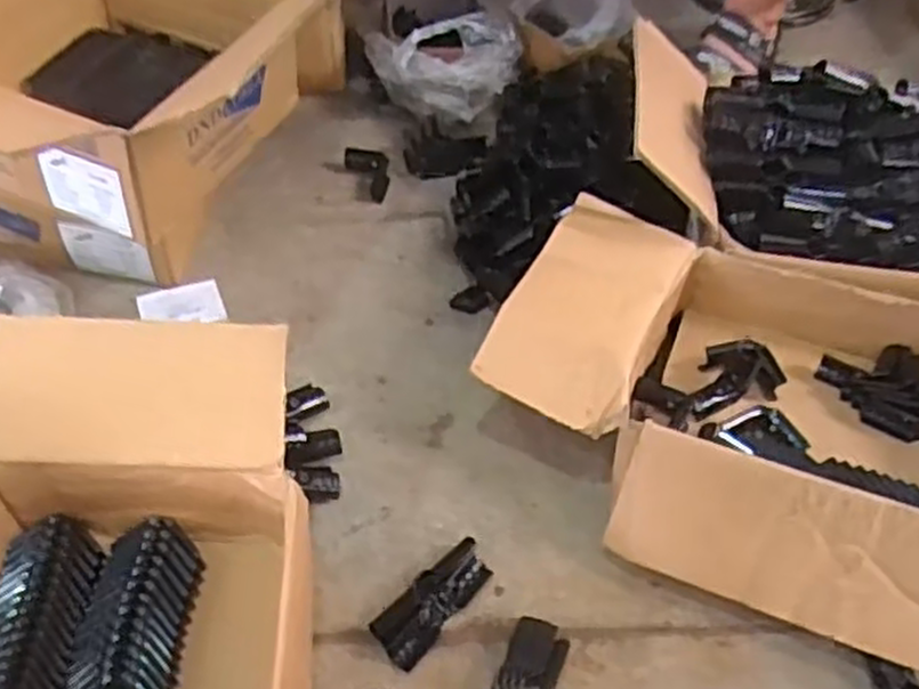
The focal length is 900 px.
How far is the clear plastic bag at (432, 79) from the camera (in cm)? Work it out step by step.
Edge pixels: (365, 55), (520, 55)
Real size ~ 21.3 cm
Size in the image = 520 - 365 = 155 px
Distance = focal length * real size / size in the image = 900 * 21.3 / 155 = 123.7 cm
